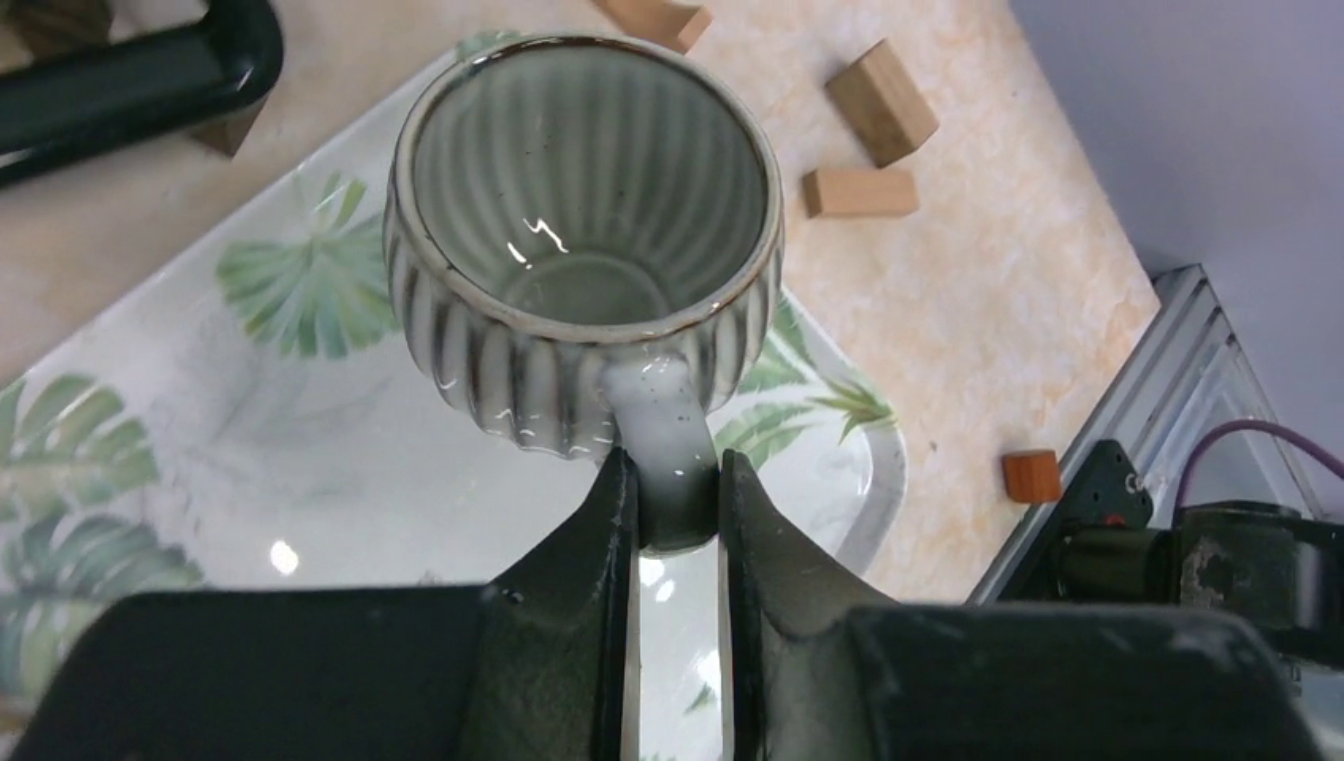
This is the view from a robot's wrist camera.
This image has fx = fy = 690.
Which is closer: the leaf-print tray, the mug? mug
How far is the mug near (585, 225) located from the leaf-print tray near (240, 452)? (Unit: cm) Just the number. 15.0
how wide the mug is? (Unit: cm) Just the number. 8.5
